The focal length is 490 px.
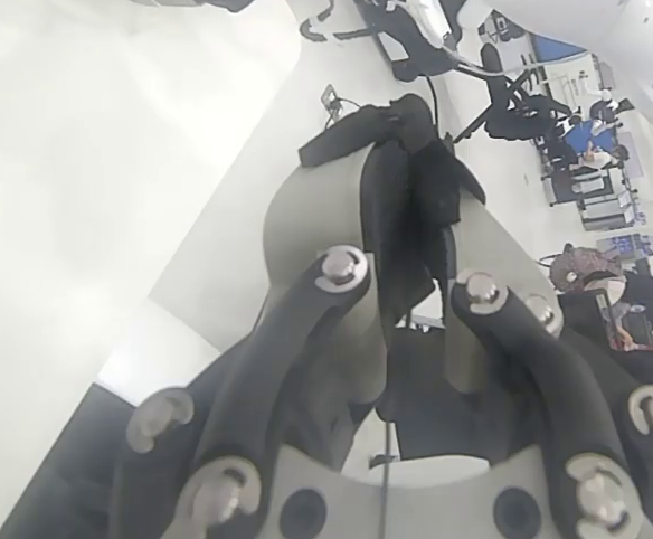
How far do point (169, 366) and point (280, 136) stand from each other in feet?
3.332

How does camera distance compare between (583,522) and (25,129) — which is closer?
(583,522)

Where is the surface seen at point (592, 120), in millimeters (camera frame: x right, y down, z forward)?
(2302, -1283, 3792)

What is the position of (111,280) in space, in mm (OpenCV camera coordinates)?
(-131, -1, 361)

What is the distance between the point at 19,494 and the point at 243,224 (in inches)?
46.56

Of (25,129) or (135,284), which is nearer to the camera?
(25,129)

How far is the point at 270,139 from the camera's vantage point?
1.600m

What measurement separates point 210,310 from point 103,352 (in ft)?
3.295

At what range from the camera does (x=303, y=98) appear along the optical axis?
5.794 ft

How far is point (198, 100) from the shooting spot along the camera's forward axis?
43.1 centimetres

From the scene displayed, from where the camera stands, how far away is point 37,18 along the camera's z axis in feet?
1.081

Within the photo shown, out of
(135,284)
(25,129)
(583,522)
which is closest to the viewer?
(583,522)

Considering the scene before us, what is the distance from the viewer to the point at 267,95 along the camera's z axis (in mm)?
506

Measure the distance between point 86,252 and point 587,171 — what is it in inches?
179.96

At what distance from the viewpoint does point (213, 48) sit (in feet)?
1.475

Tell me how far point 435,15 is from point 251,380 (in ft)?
7.643

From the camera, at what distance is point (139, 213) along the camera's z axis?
0.380 meters

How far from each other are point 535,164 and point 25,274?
467.2 centimetres

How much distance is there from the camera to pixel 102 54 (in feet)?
1.192

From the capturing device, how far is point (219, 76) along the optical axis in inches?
17.85

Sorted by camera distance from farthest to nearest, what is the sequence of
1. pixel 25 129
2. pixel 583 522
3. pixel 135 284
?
pixel 135 284
pixel 25 129
pixel 583 522

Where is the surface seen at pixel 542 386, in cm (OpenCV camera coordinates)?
(3.3, 1.7, 7.5)
